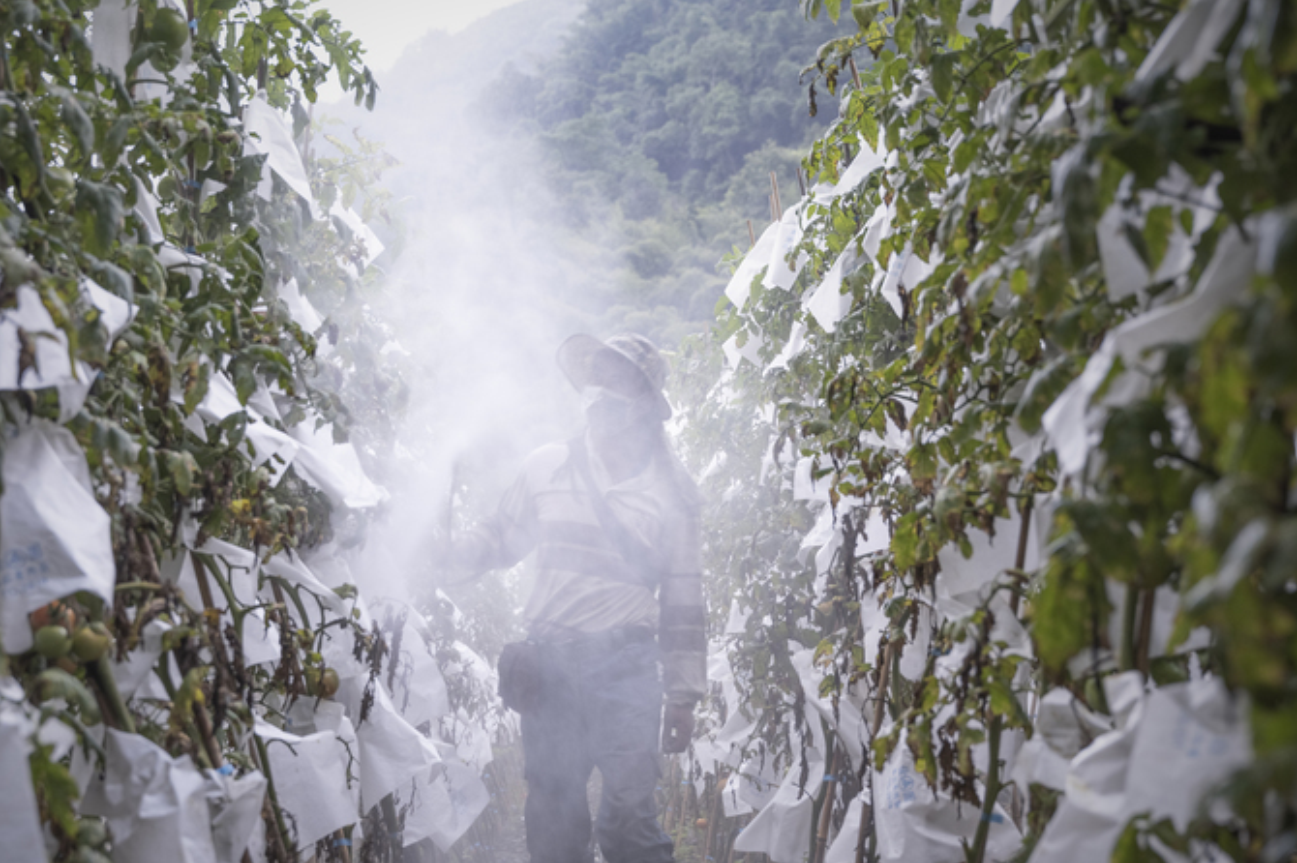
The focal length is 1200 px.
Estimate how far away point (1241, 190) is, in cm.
107.7
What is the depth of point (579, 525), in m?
3.20
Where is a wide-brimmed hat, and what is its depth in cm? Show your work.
Pixel: (616, 366)
Edges: (560, 349), (664, 382)
Size in the image = sqrt((664 - 560)**2 + (382 - 349)**2) = 109 px
Actual size ~ 30.6 cm
Depth = focal length * actual size / size in the image = 1200 * 30.6 / 109 = 336.9 cm
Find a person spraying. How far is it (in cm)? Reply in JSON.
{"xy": [604, 658], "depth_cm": 303.9}
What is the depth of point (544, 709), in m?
3.09
